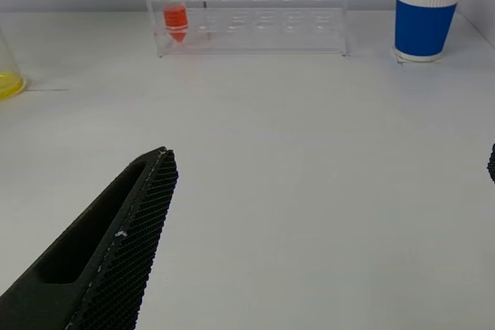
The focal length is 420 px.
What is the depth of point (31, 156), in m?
0.360
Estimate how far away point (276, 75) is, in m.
0.476
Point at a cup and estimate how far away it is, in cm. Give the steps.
Location: (427, 1)
Edge pixels: (396, 14), (452, 16)
Size in pixels = √((452 − 396)² + (16 − 14)²) = 56 px
True size ≈ 6.3 cm
Depth = focal length × true size / size in pixels = 420 × 6.3 / 56 = 47.2 cm
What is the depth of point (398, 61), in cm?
50.5
